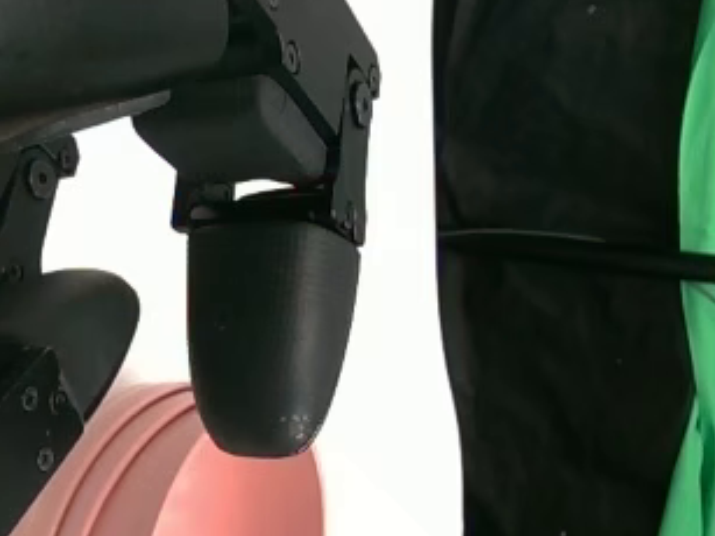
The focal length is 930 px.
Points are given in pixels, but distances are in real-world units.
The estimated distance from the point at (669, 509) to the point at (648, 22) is four hundred thirty-eight millimetres.
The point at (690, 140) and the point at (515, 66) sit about one hundred sixty millimetres from each other.
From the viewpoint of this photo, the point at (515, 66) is eight hundred forty-nine millimetres away.
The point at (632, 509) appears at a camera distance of eight hundred ninety-eight millimetres.
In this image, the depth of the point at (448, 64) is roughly eight hundred seventy-one millimetres.
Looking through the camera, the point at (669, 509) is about eight hundred eighty-five millimetres away.
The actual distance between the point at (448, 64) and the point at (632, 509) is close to four hundred fifty-two millimetres.
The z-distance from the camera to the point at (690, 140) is eight hundred eleven millimetres.
